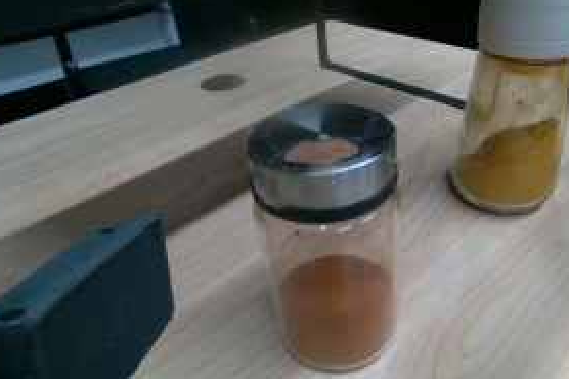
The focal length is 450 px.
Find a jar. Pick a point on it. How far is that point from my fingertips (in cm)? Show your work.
Where the fingertips would meet: pixel (377, 233), depth ≈ 11.4 cm
Jar: pixel (320, 146), depth ≈ 16.5 cm
Ahead = object depth - fingertip depth = 16.5 - 11.4 = 5.1 cm
Right of the fingertips ≈ -1.7 cm
Down from the fingertips ≈ -2.9 cm
Total distance = √(ahead² + right² + down²) = √(5.1² + (-1.7)² + (-2.9)²) = 6.1 cm
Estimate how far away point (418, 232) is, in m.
0.29
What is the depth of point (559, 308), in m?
0.23
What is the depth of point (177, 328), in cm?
23.2
